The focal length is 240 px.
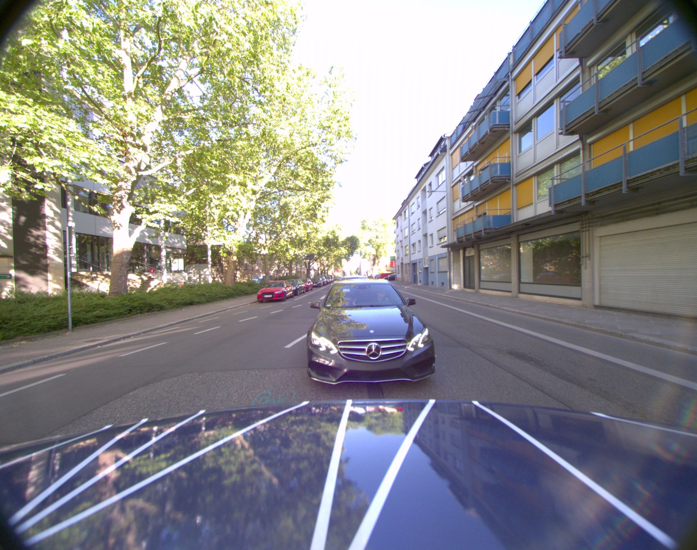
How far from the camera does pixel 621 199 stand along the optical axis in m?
6.96

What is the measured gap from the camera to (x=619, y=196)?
670 cm

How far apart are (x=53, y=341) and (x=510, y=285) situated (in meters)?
18.6

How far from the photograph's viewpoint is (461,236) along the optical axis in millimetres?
16259

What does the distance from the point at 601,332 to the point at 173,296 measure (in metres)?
17.0

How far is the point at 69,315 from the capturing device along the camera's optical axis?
25.0ft

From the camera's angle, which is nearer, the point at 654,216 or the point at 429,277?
the point at 654,216

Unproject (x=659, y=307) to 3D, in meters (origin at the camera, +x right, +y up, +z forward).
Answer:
(8.86, -0.85, 7.00)

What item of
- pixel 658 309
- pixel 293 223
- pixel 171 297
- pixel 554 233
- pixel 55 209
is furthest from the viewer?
pixel 293 223

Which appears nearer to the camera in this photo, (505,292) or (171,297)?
(171,297)

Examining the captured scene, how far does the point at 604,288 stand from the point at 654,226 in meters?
2.37

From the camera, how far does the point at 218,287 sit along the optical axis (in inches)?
729

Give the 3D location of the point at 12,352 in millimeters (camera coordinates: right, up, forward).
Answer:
(-8318, -1839, 6040)

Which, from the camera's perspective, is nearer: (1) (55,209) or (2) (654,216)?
(2) (654,216)

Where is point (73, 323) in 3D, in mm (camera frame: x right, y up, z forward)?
(-8636, -1434, 7651)

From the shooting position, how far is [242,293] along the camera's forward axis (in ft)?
62.8

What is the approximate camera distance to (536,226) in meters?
11.0

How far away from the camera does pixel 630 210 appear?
7582mm

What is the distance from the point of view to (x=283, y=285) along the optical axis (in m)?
18.2

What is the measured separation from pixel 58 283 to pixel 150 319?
9.23m

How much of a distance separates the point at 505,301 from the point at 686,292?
257 inches

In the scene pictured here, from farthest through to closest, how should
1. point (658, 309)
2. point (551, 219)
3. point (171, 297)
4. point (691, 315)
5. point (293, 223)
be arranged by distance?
point (293, 223) → point (171, 297) → point (551, 219) → point (658, 309) → point (691, 315)

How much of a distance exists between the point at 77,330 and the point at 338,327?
31.1ft
